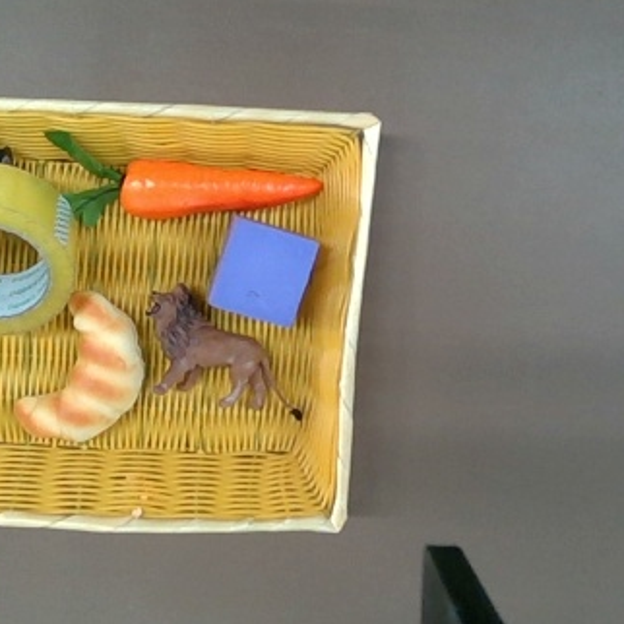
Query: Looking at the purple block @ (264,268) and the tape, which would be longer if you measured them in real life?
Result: the tape
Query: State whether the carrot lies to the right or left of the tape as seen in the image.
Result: right
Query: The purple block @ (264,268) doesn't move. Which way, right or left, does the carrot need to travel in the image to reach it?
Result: right
